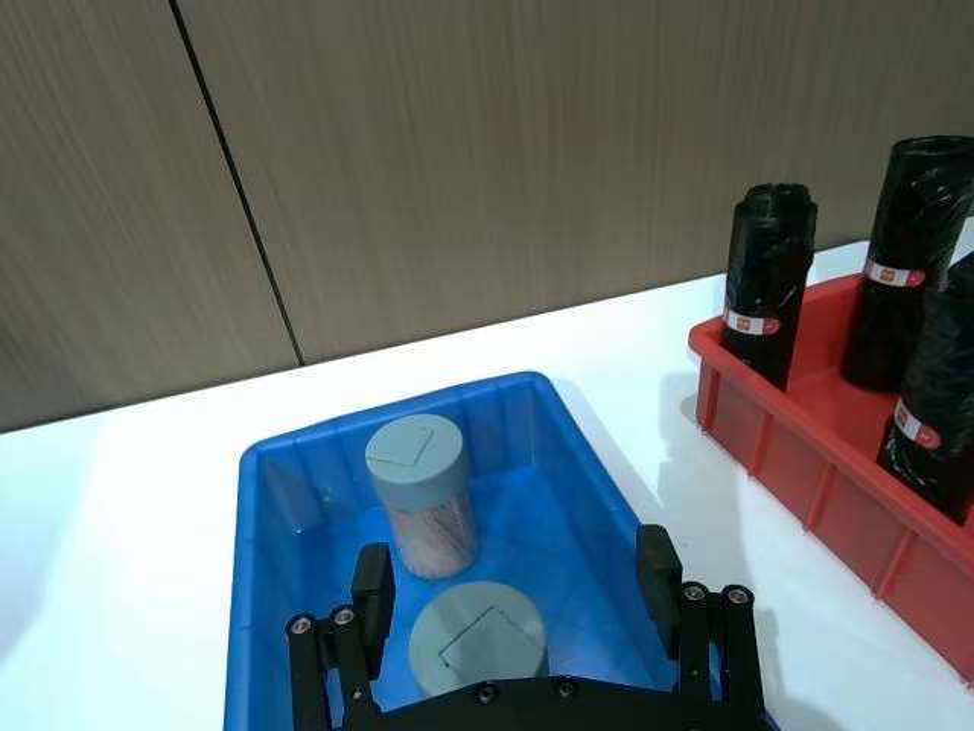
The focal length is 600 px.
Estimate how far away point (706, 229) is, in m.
0.55
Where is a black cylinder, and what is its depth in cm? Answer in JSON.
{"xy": [772, 236], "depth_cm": 30.7}
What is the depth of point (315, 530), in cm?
35.7
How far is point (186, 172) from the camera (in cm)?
41.7
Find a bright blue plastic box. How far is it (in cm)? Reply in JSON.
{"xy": [556, 524], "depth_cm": 34.7}
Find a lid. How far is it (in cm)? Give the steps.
Position in the image: (414, 456)
Opposite edges: (369, 472), (465, 453)
Apparent size = sqrt((465 - 369)^2 + (472 - 453)^2) = 98 px
Physical size ≈ 4.6 cm
Distance from the camera = focal length * physical size / apparent size = 600 * 4.6 / 98 = 28.2 cm
